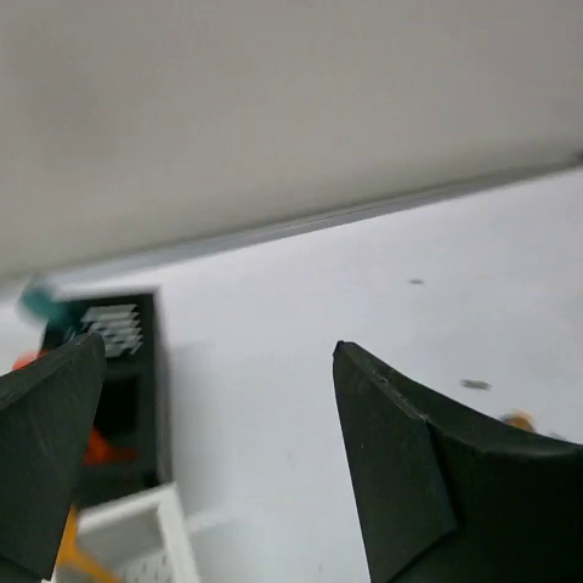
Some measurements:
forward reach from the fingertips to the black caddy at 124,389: 0.124m
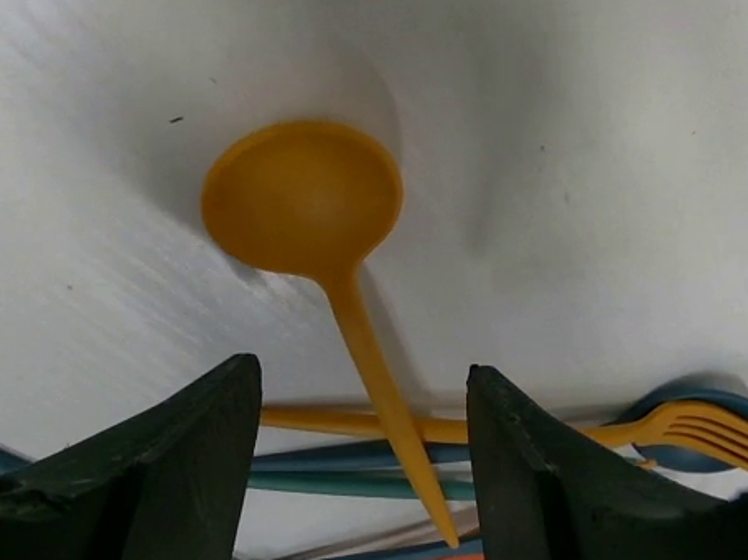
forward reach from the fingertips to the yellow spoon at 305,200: 0.021m
